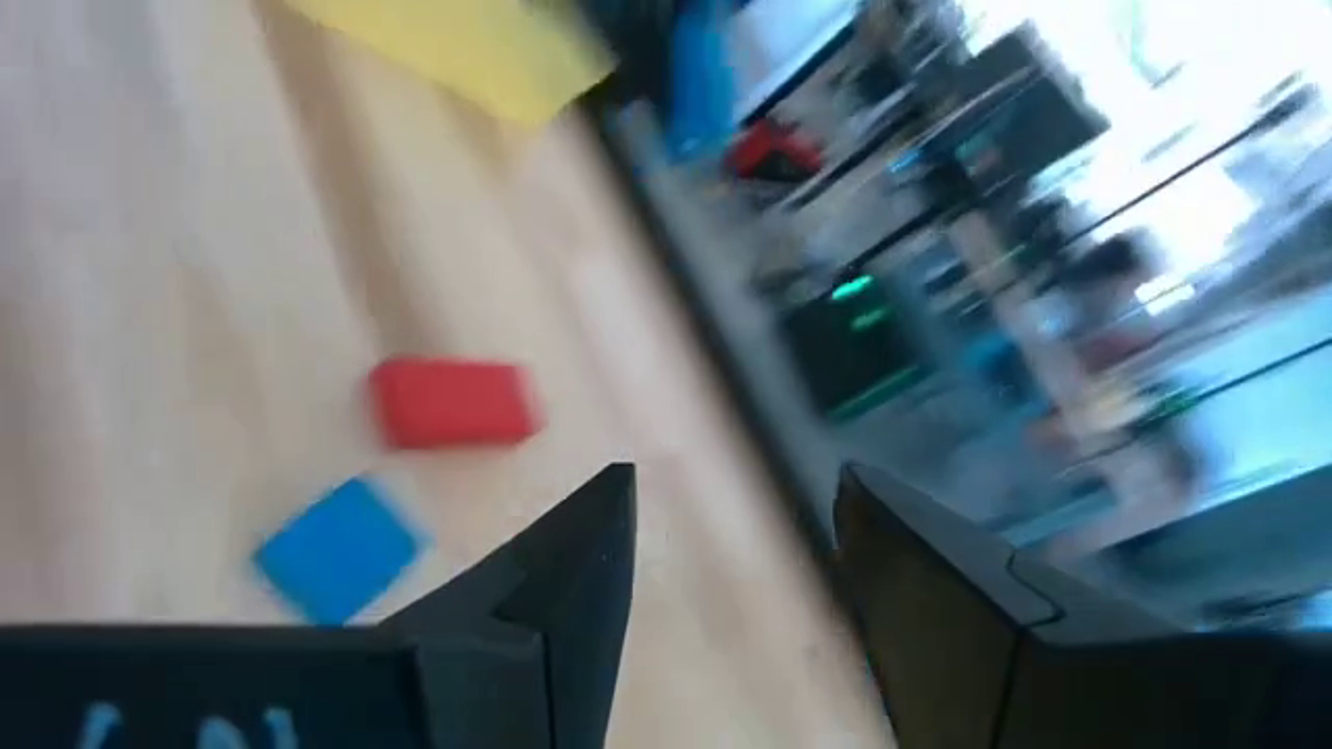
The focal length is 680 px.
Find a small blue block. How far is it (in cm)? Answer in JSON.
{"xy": [344, 548], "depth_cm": 19.3}
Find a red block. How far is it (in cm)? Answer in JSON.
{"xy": [450, 402], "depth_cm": 24.0}
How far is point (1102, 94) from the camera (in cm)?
266.5
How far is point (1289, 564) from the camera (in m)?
2.554
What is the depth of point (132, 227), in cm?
20.5
